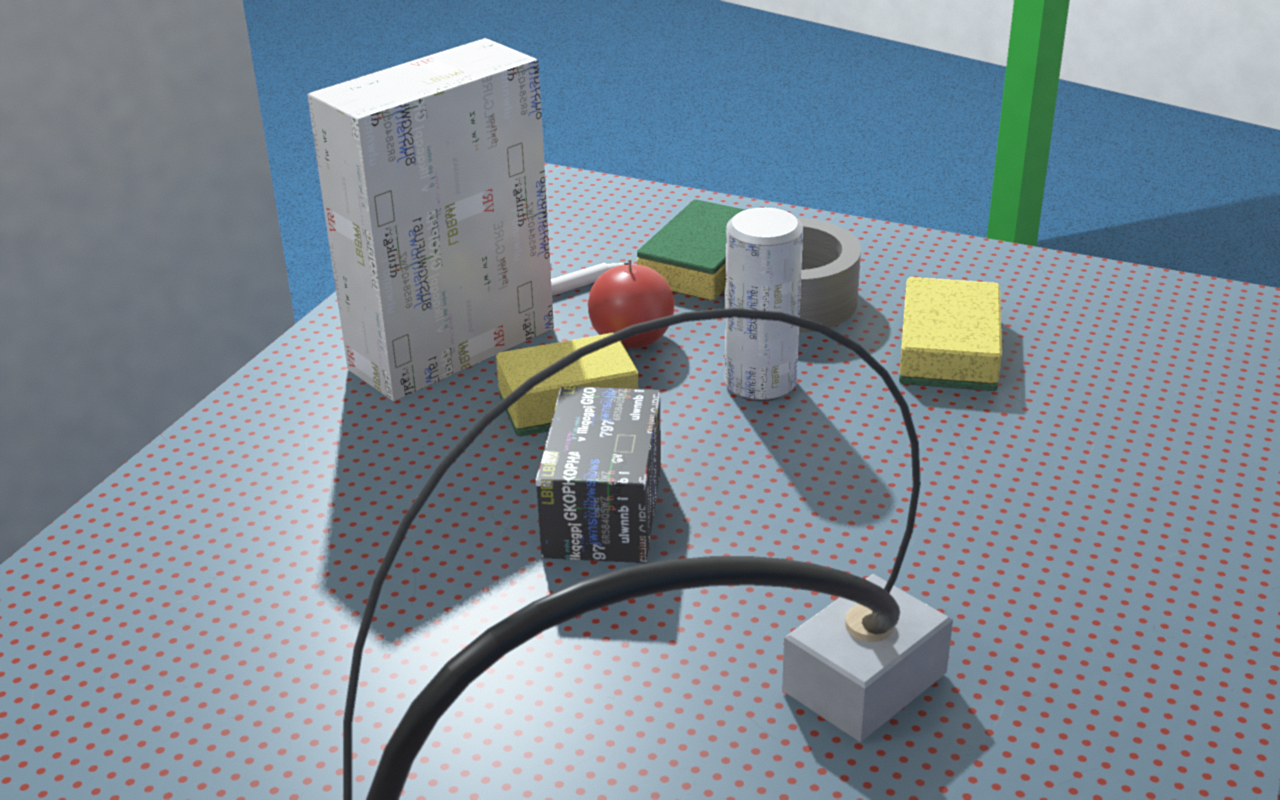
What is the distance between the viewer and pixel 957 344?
1127 mm

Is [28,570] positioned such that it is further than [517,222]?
No

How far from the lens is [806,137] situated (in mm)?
3239

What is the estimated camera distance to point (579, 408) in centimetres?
101.1

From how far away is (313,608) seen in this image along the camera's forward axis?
0.94 m

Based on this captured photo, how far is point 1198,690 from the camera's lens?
0.87 m

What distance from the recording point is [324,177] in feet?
3.55

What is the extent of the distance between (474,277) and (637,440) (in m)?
0.23

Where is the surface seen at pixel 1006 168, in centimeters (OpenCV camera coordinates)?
(58.5, -37.0, 247.0)

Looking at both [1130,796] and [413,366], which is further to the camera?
[413,366]

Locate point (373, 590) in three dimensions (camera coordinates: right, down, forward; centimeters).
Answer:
(-10.6, 7.6, 61.7)

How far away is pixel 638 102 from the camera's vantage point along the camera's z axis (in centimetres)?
341.7

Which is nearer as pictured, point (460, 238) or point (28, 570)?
point (28, 570)

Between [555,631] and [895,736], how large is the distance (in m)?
0.21

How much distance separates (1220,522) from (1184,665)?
146 millimetres

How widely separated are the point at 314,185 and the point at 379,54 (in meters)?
0.73

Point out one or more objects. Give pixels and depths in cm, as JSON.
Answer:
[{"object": "can", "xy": [767, 287], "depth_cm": 107.1}, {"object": "sponge", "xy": [692, 249], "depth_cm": 126.3}]

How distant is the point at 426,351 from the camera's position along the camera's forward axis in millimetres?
1138
